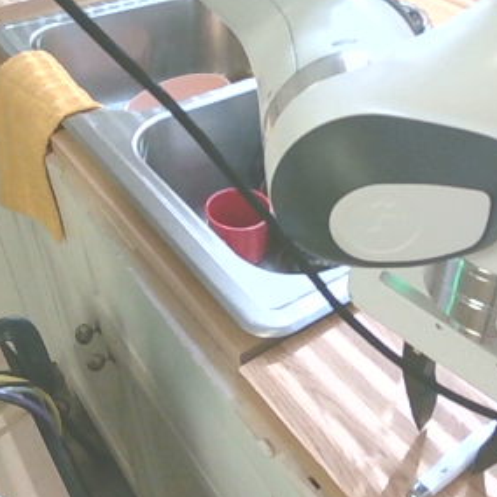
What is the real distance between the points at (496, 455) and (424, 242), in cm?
23.3
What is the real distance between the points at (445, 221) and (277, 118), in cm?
8.9
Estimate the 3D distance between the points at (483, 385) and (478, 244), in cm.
15.6
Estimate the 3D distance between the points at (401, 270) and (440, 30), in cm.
18.1
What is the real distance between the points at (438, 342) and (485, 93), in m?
0.207
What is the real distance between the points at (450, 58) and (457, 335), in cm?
20.1
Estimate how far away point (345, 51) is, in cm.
32.1
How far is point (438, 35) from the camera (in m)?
0.301
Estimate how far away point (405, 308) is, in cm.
45.1
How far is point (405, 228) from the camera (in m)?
0.302
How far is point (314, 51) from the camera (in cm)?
33.3
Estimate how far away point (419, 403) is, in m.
0.498
